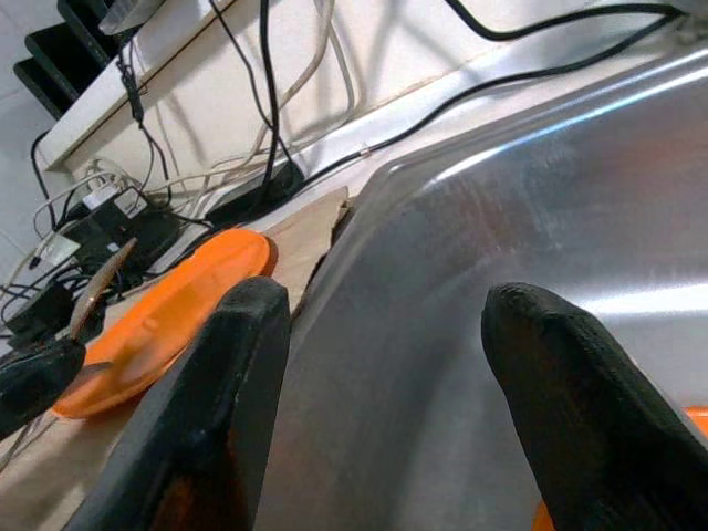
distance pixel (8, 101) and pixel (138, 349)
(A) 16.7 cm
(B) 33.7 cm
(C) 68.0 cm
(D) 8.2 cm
(C) 68.0 cm
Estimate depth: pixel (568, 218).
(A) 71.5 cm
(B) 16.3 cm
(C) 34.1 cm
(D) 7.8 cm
(C) 34.1 cm
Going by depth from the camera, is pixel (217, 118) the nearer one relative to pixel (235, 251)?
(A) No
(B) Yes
(A) No
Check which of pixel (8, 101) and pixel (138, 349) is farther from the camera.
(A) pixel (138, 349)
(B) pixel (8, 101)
(B) pixel (8, 101)
